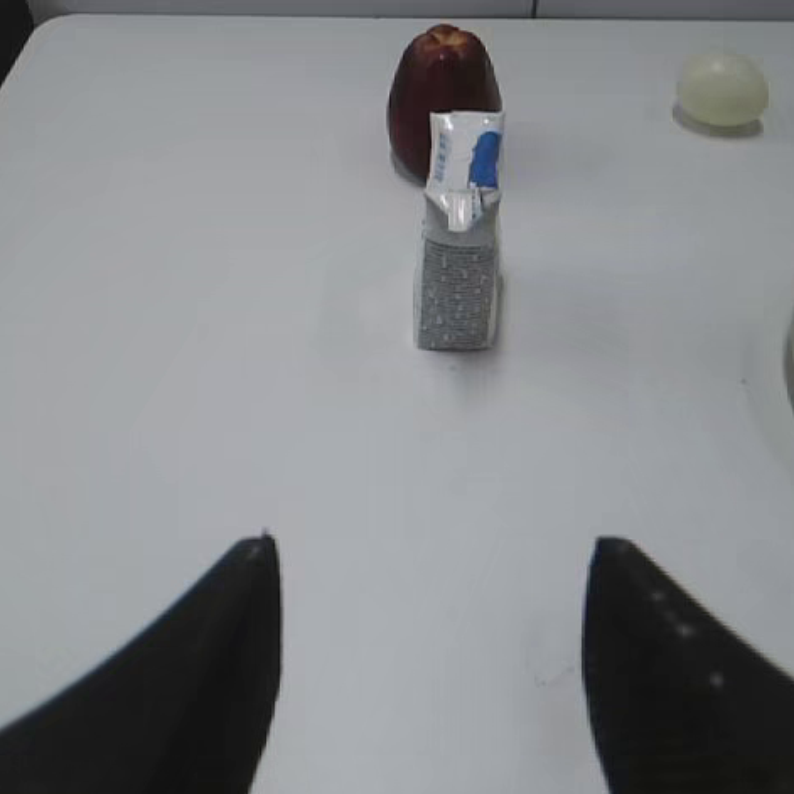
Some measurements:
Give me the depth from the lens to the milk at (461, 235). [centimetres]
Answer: 35.9
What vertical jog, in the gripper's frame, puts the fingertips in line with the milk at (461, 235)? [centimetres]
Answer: up by 0.6
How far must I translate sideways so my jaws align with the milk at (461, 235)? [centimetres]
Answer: right by 1.5
